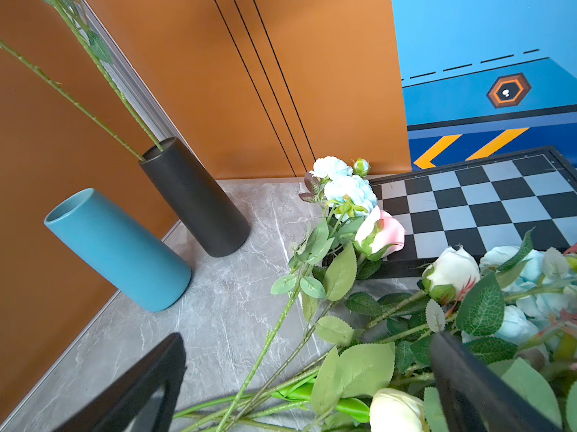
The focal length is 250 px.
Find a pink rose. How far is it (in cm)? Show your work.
Pixel: (380, 232)
Endpoints: (366, 255), (394, 219)
Span in pixels = √((394 - 366)² + (255 - 219)²) = 46 px
Physical span ≈ 5.3 cm
Distance = focal length · physical span / span in pixels = 250 · 5.3 / 46 = 28.8 cm
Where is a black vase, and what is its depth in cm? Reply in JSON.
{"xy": [212, 218], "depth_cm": 43.8}
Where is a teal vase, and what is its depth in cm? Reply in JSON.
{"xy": [87, 221], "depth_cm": 34.4}
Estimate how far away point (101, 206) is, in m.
0.359
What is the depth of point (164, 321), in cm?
43.4
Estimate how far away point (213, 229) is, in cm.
44.8
